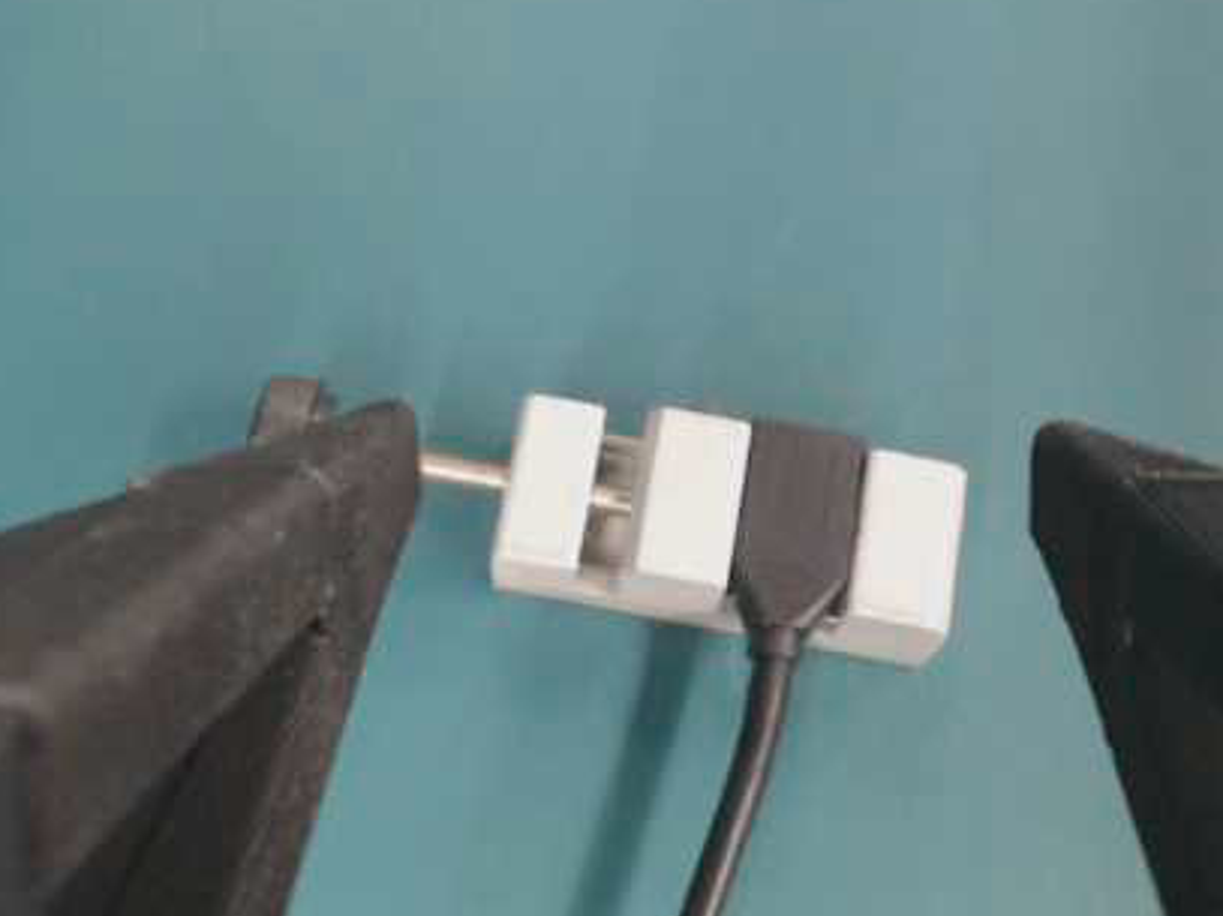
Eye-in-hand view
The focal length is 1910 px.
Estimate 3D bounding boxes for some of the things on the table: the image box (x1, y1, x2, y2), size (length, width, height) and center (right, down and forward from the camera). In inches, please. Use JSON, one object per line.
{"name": "white plastic block", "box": [814, 450, 968, 667], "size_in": [1.1, 0.6, 0.9], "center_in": [1.6, 0.7, 11.3]}
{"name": "white plastic block", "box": [616, 408, 751, 619], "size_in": [1.1, 0.6, 0.9], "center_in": [0.4, 0.4, 11.2]}

